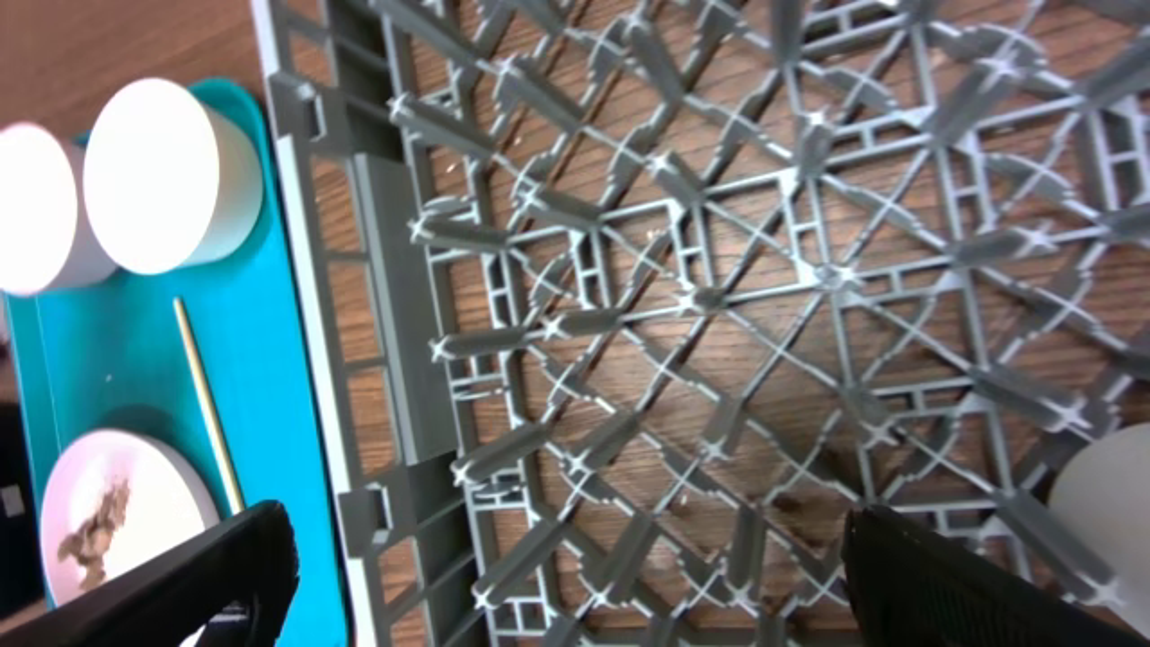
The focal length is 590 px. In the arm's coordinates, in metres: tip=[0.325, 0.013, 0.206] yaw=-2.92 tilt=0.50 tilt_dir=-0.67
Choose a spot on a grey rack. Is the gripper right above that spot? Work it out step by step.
Grey rack: pixel (365, 119)
Going straight down, the gripper lands at: (707, 373)
Error right in the image ≈ -0.178 m
Error up in the image ≈ 0.131 m
Image right, in the arm's axes = (cos(yaw), sin(yaw)) = (cos(-2.92), sin(-2.92)) = (-0.976, -0.220)
Image up, in the arm's axes = (-sin(yaw), cos(yaw)) = (0.220, -0.976)
Move = error right × image right + error up × image up = -0.178 × (-0.976, -0.220) + 0.131 × (0.220, -0.976) = (0.203, -0.089) m
Target = tip + move = (0.325, 0.013) + (0.203, -0.089) = (0.528, -0.076) m
Length of the move = √(0.203² + (-0.089)²) = 0.222 m
Lined up (within 0.02 m)? 0.222 ≥ 0.02, so no
